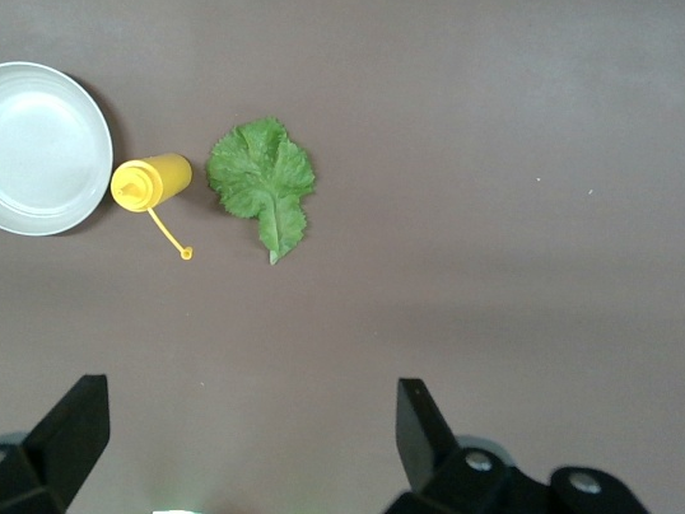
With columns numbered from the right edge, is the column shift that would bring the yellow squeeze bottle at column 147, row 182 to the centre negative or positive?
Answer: Negative
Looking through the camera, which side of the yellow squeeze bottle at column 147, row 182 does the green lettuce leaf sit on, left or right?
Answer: Right
